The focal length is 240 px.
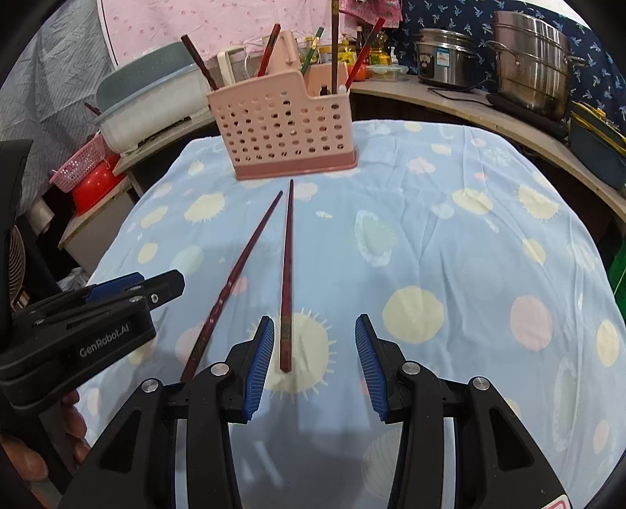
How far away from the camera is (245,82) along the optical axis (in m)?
0.225

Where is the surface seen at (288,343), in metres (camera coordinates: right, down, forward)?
(-0.019, 0.056, 0.163)

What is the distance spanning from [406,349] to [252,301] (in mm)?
124

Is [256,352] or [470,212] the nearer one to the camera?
[256,352]

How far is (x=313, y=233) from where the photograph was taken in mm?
235

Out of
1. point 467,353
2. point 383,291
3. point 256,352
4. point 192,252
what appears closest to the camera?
point 256,352

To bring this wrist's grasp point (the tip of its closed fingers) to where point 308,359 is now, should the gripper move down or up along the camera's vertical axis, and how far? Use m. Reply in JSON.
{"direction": "down", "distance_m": 0.028}

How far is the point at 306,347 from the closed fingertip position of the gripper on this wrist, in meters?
0.039

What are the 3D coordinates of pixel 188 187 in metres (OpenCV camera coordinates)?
(-0.221, -0.132, 0.368)

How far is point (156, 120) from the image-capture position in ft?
1.766

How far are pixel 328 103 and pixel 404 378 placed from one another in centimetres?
28.9

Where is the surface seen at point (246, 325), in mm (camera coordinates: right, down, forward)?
(-53, 48, 179)

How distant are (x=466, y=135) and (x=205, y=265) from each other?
1.536 feet

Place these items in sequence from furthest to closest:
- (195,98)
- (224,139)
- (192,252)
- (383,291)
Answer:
(195,98) > (224,139) > (192,252) > (383,291)

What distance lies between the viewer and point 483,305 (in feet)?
0.501

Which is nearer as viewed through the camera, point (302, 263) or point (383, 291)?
point (383, 291)

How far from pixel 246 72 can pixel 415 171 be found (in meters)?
0.849

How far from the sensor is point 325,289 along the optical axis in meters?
0.190

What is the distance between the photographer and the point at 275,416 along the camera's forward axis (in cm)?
13.0

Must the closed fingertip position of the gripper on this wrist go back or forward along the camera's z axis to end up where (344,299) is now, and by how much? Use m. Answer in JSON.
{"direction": "forward", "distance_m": 0.053}

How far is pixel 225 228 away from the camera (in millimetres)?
269

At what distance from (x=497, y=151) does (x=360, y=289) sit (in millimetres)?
357

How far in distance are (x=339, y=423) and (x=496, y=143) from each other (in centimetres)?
47.7

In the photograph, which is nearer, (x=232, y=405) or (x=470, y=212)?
(x=232, y=405)

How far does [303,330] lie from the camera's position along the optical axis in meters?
0.170

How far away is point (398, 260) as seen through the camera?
19.6 centimetres

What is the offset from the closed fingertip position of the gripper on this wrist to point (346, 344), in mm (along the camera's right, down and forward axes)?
(20, 19, 29)
